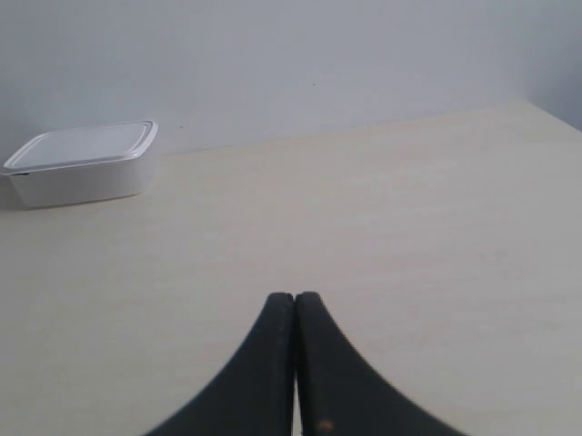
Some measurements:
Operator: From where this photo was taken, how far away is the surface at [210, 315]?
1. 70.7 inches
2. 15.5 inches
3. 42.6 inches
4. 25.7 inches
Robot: 2
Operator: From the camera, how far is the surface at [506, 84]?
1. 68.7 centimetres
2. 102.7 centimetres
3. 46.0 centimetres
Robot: 1
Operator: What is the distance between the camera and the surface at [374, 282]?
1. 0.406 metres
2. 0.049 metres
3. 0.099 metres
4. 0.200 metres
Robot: 1
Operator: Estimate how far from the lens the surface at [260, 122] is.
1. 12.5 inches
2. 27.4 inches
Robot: 2
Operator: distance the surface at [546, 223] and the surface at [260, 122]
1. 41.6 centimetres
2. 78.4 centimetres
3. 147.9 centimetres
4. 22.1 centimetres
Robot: 1
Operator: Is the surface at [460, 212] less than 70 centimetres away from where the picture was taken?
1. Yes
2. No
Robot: 1
